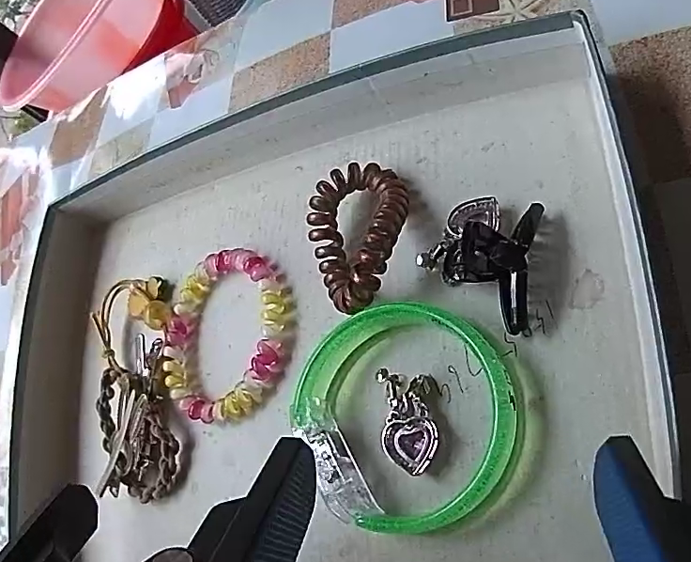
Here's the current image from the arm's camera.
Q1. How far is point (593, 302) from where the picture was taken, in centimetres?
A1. 17.0

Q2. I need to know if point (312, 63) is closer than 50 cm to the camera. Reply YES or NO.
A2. YES.

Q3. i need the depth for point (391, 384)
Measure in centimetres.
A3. 19.2

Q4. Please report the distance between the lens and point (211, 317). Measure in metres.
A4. 0.248

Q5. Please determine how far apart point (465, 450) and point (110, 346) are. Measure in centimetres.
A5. 18.2

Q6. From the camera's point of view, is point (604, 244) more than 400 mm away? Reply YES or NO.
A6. NO.

